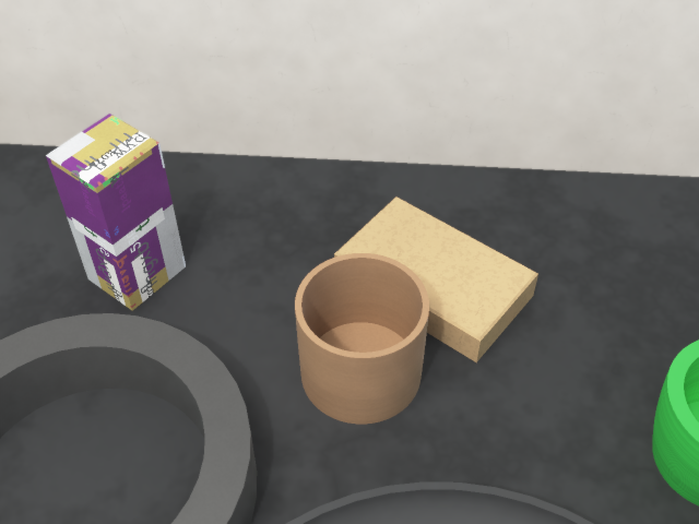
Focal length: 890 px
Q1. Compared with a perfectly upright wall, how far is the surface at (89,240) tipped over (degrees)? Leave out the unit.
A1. 0

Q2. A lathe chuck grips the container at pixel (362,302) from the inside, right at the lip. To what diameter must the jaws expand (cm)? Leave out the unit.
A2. 3.8

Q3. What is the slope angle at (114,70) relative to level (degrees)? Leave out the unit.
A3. 90

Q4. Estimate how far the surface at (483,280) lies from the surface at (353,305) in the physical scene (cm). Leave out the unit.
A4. 4.7

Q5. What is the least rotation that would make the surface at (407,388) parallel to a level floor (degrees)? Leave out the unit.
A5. 89

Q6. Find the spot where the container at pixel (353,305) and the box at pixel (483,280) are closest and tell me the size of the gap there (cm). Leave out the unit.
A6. 0.7

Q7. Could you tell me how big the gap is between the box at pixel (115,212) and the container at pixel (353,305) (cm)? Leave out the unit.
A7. 6.0

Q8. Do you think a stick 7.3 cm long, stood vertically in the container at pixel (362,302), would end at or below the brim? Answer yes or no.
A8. No.

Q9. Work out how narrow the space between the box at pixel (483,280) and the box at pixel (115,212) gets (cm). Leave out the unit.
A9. 5.6

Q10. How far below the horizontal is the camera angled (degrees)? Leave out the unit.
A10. 49

